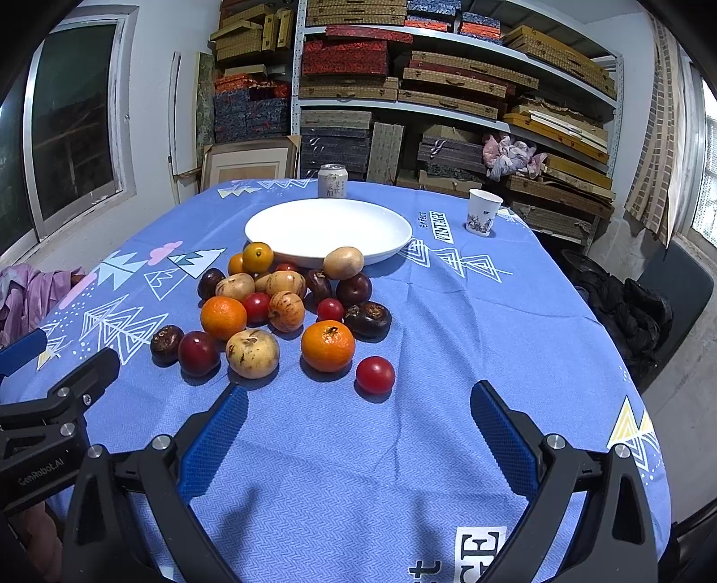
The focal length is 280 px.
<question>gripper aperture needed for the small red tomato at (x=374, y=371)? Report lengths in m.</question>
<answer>0.031</answer>
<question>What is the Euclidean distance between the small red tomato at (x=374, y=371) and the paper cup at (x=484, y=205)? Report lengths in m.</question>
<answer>0.431</answer>
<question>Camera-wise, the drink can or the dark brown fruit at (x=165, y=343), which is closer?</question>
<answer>dark brown fruit</answer>
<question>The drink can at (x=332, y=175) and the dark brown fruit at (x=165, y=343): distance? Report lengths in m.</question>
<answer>0.466</answer>
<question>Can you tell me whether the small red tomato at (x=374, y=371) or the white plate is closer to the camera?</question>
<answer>small red tomato</answer>
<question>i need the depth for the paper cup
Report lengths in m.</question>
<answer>0.478</answer>
